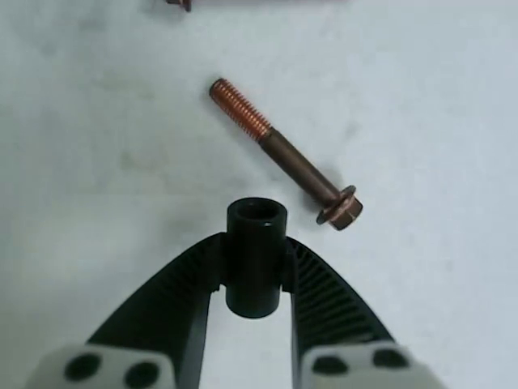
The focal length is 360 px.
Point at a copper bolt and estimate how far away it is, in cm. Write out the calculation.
Pixel: (342, 207)
Endpoints: (214, 83), (352, 221)
Apparent span = sqrt((352 - 214)^2 + (221 - 83)^2) = 195 px
Actual span: about 7.4 cm
Depth = focal length * actual span / apparent span = 360 * 7.4 / 195 = 13.7 cm
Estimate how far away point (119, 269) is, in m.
0.149
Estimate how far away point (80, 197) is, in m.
0.146
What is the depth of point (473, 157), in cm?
15.3
